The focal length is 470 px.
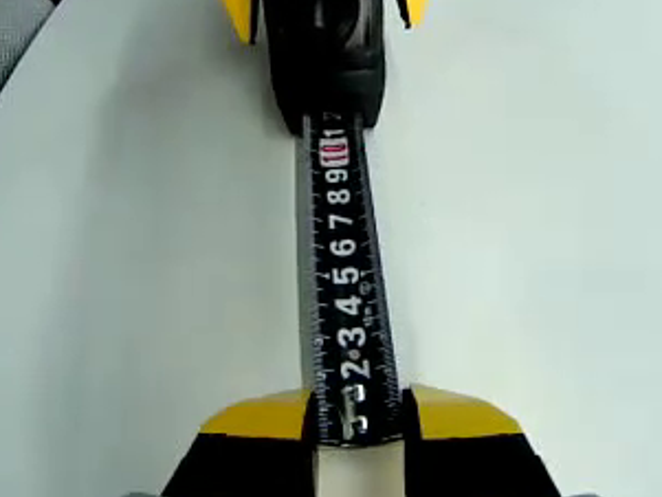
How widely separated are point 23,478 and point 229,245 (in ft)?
0.40

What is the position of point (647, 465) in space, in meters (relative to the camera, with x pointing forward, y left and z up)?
(0.114, -0.099, -0.075)

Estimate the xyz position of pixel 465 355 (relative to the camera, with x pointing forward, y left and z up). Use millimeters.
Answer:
(141, -42, -35)

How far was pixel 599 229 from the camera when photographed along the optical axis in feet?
0.52

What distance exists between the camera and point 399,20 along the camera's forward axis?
0.23m

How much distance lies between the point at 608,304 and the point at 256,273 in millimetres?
124

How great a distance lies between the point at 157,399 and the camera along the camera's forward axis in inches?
5.52

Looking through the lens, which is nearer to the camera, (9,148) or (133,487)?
(133,487)

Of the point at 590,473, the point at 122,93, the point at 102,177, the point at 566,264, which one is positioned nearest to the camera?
the point at 590,473

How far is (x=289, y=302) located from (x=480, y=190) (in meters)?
0.08

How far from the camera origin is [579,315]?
142 millimetres

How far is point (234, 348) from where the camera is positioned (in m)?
0.15

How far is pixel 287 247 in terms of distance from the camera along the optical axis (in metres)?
0.17

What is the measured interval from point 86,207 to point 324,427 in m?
0.14

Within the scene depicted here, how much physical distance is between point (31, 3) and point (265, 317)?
1.022 ft

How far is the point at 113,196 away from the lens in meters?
0.18

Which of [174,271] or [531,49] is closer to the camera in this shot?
[174,271]

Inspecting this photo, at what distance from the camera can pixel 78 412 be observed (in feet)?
0.45

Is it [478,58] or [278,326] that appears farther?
[478,58]

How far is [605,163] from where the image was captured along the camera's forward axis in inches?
6.74

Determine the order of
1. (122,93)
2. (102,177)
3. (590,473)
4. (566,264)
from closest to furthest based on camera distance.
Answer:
1. (590,473)
2. (566,264)
3. (102,177)
4. (122,93)

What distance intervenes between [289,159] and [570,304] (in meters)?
0.12

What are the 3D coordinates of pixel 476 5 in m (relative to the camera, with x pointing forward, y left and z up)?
(0.231, -0.083, 0.137)
